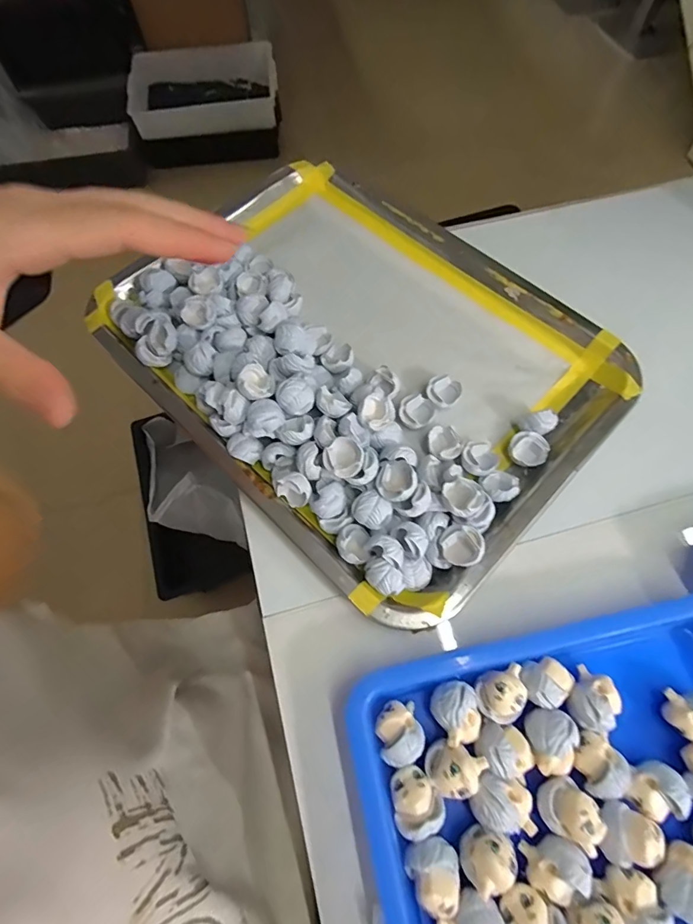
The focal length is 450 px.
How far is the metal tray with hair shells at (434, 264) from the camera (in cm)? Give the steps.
Edges: (112, 280), (450, 618)
Actual size ≈ 35.7 cm
Size in the image = √((450 − 112)² + (618 − 280)²) = 478 px
Distance = focal length × actual size ÷ size in the image = 450 × 35.7 ÷ 478 = 33.6 cm
